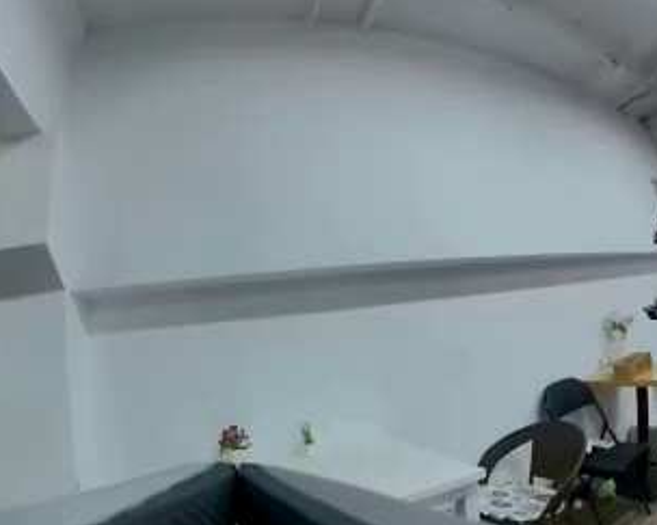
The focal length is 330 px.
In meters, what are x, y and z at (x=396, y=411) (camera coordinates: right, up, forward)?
(0.327, -0.655, 1.405)

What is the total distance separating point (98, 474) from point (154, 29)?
236.2 centimetres

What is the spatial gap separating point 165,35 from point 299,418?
2144 millimetres

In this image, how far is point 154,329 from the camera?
118.6 cm

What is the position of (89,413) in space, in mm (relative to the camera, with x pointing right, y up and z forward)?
(-926, -601, 976)

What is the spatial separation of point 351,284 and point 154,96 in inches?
52.07

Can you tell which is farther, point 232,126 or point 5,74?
point 232,126

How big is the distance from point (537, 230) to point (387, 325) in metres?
1.080

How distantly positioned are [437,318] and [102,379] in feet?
5.109

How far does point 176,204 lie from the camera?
122.9cm

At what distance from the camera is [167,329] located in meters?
1.205

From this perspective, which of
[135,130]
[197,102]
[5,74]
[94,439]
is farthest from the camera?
[197,102]

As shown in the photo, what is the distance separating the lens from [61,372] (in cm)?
85.9

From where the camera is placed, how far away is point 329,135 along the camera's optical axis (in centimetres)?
158.0

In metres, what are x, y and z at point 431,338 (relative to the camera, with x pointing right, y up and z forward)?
(0.500, -0.352, 1.572)

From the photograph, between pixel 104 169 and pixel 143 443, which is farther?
pixel 104 169

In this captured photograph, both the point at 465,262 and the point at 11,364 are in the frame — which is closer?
the point at 11,364

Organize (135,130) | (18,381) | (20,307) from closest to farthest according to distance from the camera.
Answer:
1. (18,381)
2. (20,307)
3. (135,130)

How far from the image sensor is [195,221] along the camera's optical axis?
1230 millimetres

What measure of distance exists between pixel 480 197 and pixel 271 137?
111.8 cm

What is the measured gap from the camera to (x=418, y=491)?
0.718 m

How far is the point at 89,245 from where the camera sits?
3.482ft

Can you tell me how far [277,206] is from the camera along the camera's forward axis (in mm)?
1360
